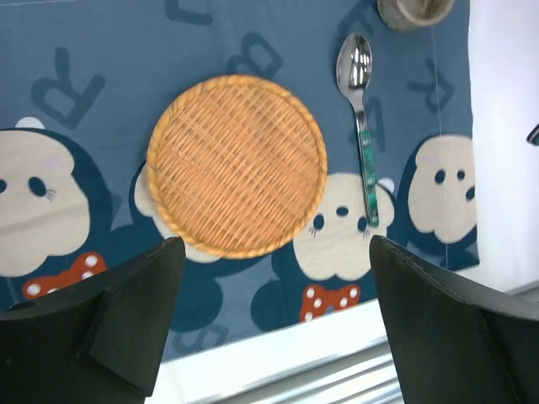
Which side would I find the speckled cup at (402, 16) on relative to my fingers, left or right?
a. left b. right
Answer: b.
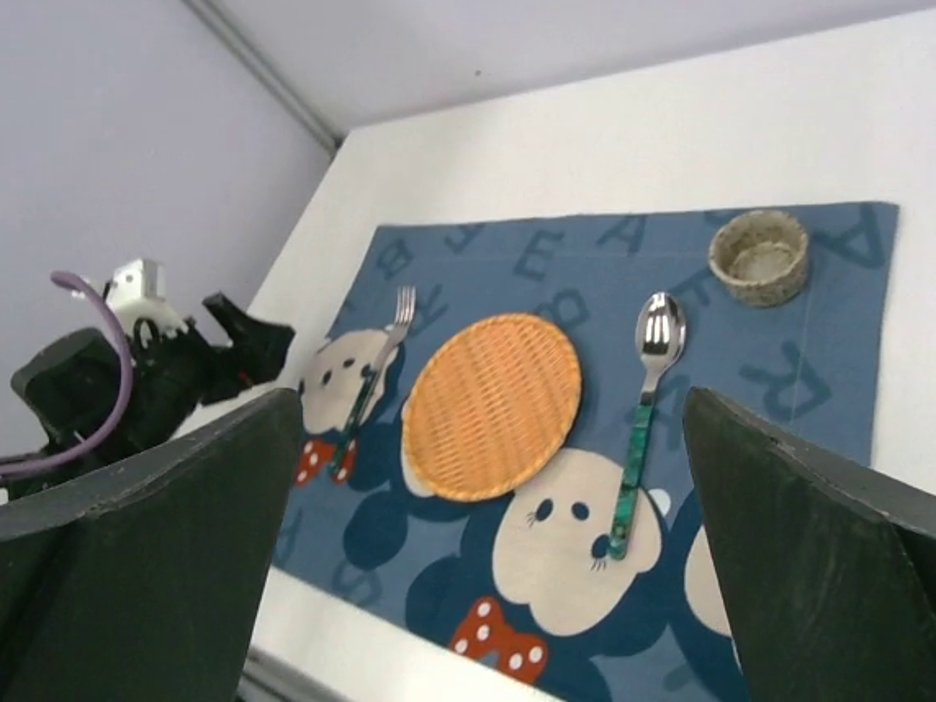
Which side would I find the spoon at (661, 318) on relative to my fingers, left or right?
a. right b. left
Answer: a.
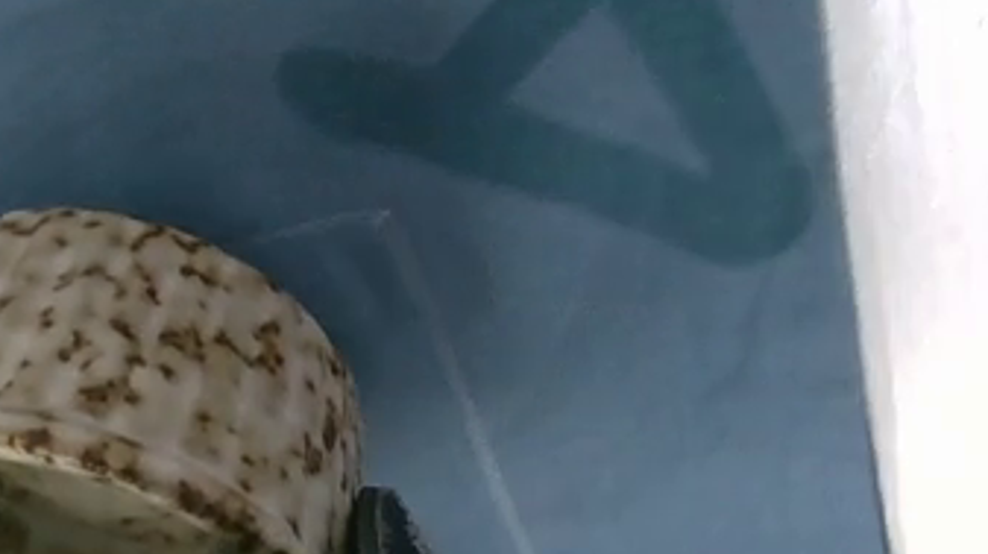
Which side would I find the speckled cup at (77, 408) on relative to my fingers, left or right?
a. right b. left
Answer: b.
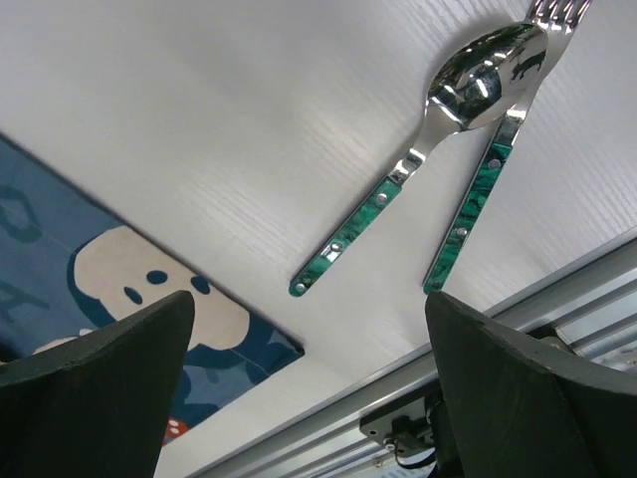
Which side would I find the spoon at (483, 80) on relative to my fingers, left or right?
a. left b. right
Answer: b.
